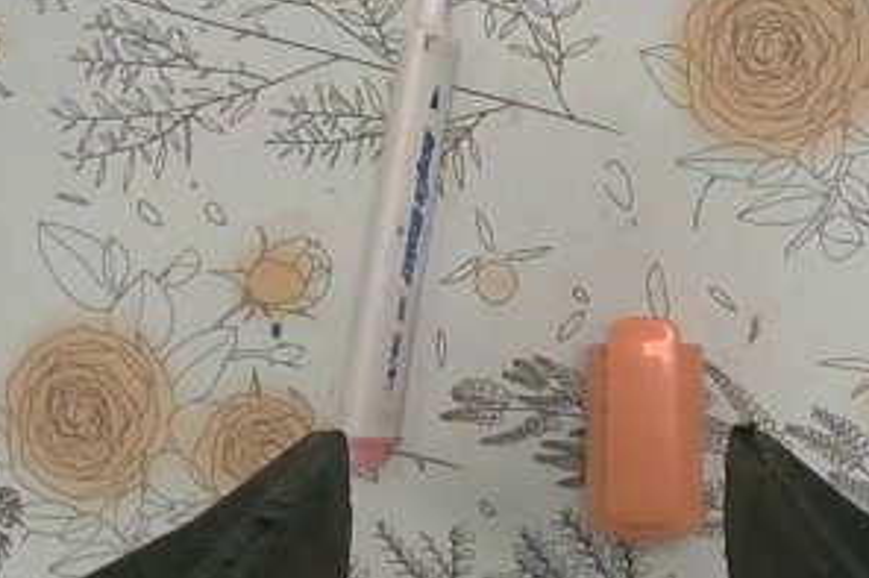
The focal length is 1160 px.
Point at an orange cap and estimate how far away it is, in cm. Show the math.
Position in the image: (647, 377)
Edge pixels: (645, 318), (645, 538)
Apparent span = 538 − 318 = 220 px
Physical span ≈ 4.4 cm
Depth = focal length × physical span / apparent span = 1160 × 4.4 / 220 = 23.2 cm
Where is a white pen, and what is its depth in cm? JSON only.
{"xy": [400, 236], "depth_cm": 24.1}
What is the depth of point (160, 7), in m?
0.26
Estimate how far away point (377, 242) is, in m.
0.24
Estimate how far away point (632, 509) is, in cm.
22.7
